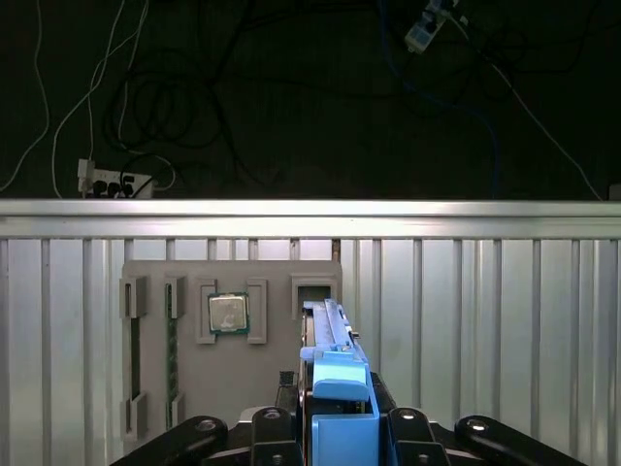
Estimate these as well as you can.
Query: From where this photo was taken, how far away is the grey fixture tray at x=233, y=388, in m? Round it.
Result: 0.36 m from the camera.
Query: what depth is pixel x=396, y=343 at
(in m) Round it.
Result: Approximately 0.37 m.
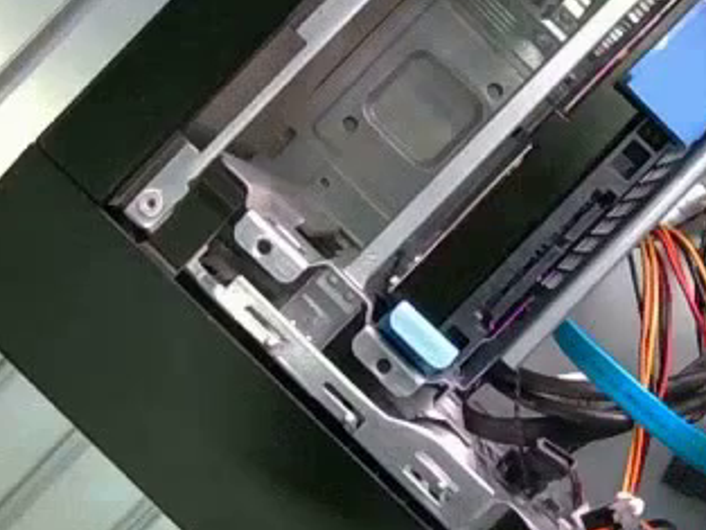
Query: From where this photo was taken, how far away is pixel x=190, y=513, in m? Round it.
Result: 0.18 m from the camera.
Query: what depth is the disk at x=580, y=244 at
(in m) Round it.
Result: Approximately 0.20 m.
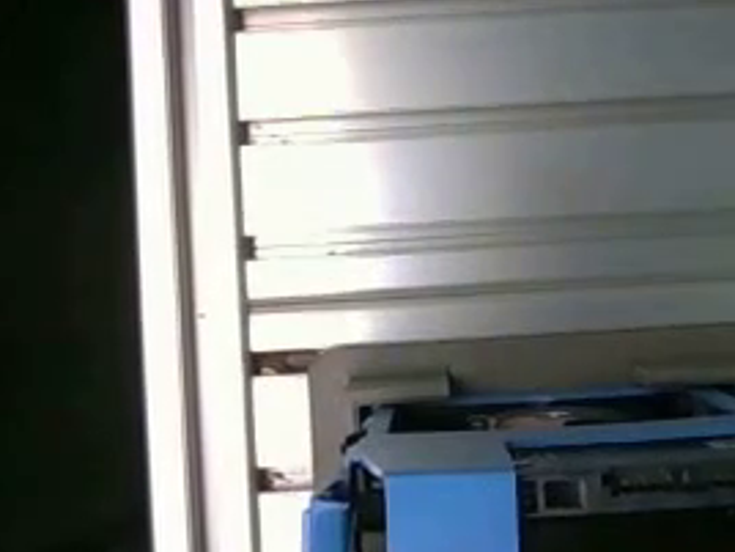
Query: From where this photo was taken, how far away is pixel x=26, y=105, in m? Round it.
Result: 1.22 m from the camera.
Query: what depth is pixel x=670, y=284 at
(in m) Round it.
Result: Approximately 0.37 m.
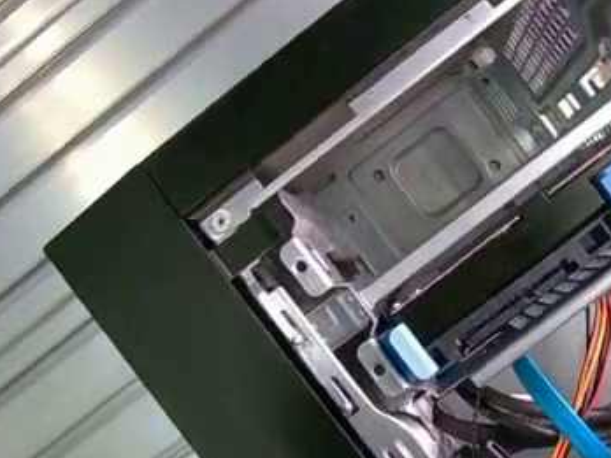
Query: From where this photo was taken, how far away is pixel x=227, y=281, in m? Round it.
Result: 0.18 m from the camera.
Query: what depth is the disk at x=559, y=292 at
(in m) Round it.
Result: Approximately 0.19 m.
